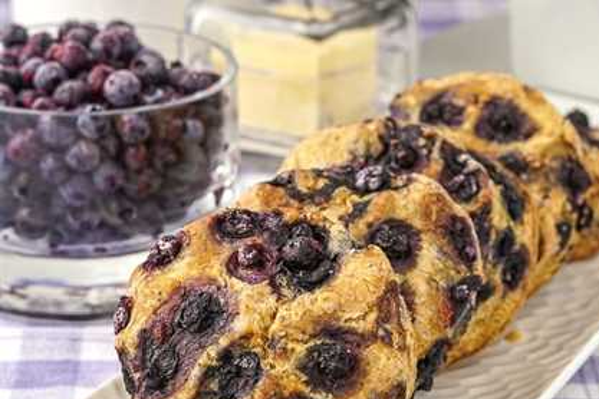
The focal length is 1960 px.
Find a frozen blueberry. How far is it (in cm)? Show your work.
Position in the image: (503, 122)
Edges: (479, 116), (535, 129)
Size in pixels = √((535 - 479)² + (129 - 116)²) = 57 px
Physical size ≈ 1.7 cm
Depth = focal length · physical size / size in pixels = 1960 · 1.7 / 57 = 58.5 cm
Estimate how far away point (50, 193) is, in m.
0.580
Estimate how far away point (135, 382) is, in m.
0.485
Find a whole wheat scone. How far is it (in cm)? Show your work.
Position in the image: (467, 188)
Edges: (352, 125), (530, 286)
Size in pixels = √((530 - 352)² + (286 - 125)²) = 240 px
Physical size ≈ 6.7 cm
Depth = focal length · physical size / size in pixels = 1960 · 6.7 / 240 = 54.7 cm
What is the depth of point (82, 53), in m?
0.592
